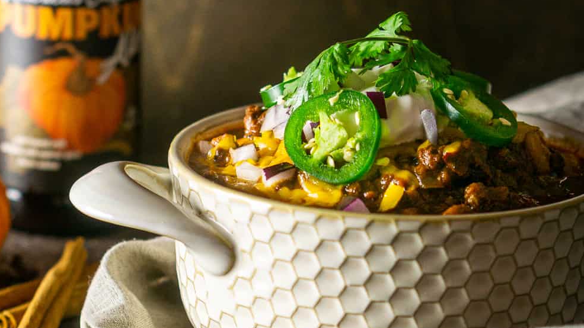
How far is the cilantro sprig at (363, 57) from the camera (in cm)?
59.0
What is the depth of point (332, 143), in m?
0.573
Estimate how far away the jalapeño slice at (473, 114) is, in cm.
58.8
